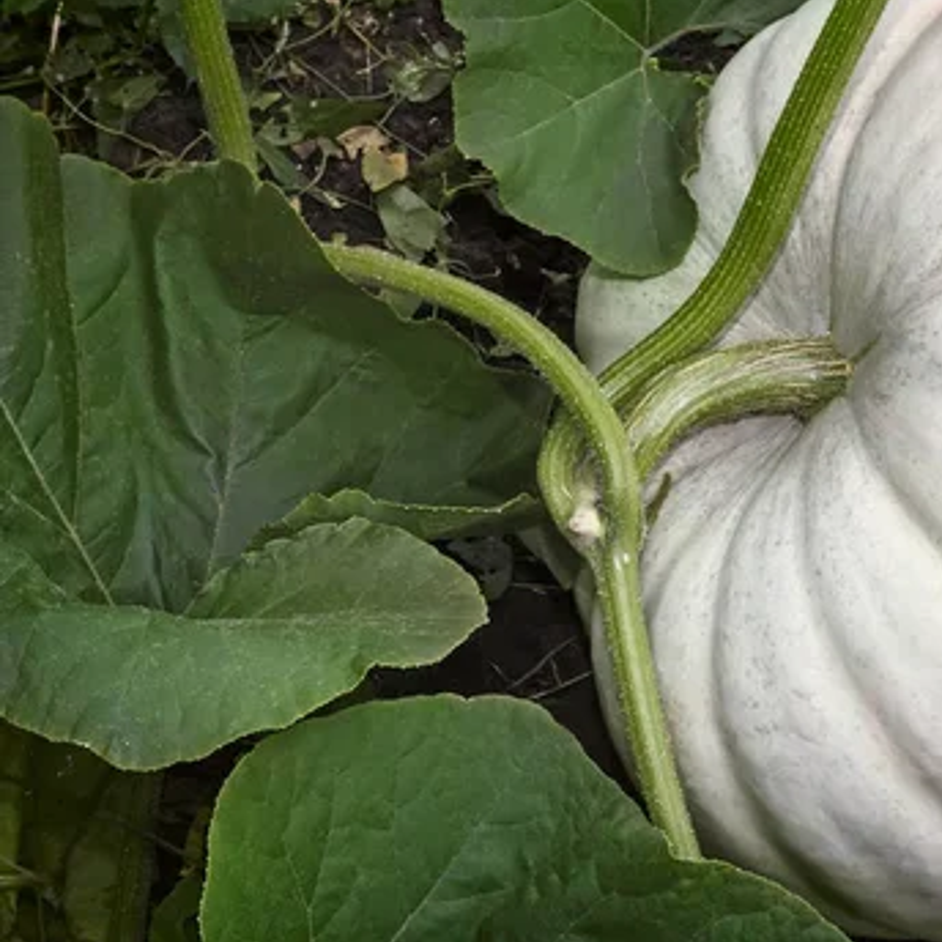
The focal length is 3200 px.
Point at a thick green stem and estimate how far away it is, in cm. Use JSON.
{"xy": [595, 518], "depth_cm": 106.9}
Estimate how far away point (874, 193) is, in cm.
108.8
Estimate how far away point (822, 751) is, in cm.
104.9
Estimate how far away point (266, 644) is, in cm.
97.9
